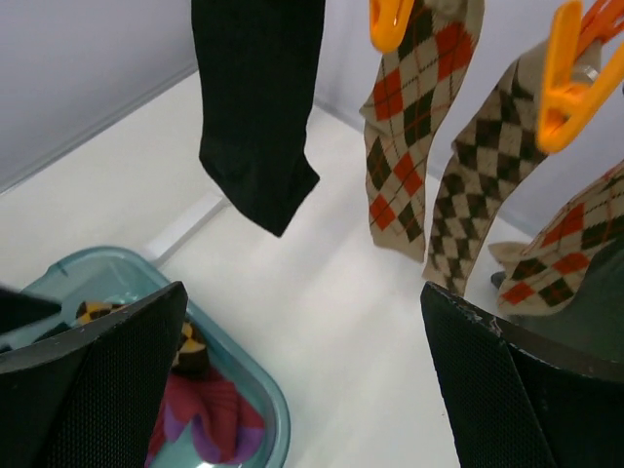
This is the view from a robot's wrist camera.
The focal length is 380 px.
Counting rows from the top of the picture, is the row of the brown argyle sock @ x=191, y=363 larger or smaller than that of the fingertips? larger
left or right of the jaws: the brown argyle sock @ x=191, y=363 left
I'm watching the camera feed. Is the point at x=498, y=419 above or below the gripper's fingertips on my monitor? below
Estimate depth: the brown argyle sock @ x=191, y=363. 18.1 inches
